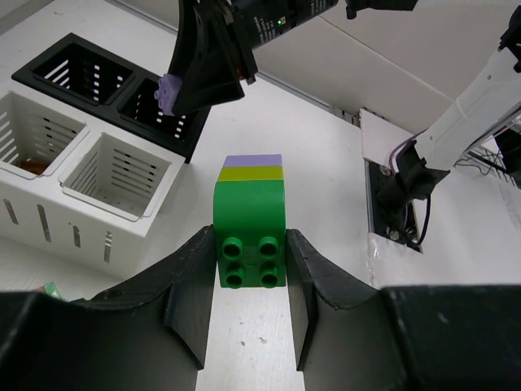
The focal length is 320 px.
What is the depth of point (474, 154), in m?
0.991
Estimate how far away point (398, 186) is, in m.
0.614
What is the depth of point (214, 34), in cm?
27.7
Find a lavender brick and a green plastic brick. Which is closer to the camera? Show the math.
Lavender brick: pixel (241, 160), depth: about 17.1 cm
Green plastic brick: pixel (248, 207), depth: about 13.9 cm
Comparison: 13.9 < 17.1
Closer: green plastic brick
